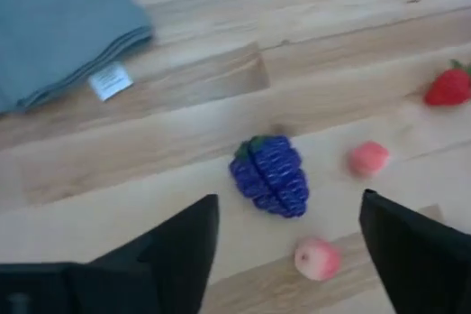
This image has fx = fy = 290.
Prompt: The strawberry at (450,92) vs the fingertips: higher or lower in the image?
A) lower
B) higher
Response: B)

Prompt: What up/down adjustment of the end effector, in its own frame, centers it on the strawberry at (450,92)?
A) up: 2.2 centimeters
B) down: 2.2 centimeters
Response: A)

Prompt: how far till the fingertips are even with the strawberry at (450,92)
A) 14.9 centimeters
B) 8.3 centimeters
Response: A)

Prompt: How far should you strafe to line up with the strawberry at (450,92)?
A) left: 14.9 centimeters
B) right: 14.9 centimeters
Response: B)

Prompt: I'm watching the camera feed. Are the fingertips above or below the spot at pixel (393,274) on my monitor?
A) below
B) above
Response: B)

